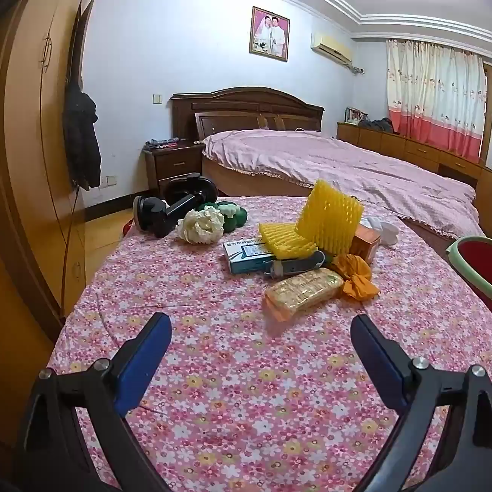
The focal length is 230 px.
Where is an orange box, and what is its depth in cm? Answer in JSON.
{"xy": [367, 240], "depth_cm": 28.7}
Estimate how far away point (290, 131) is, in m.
2.27
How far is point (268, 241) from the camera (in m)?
0.29
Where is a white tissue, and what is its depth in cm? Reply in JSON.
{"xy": [199, 228], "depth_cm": 31.6}
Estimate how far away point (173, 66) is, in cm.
145.9
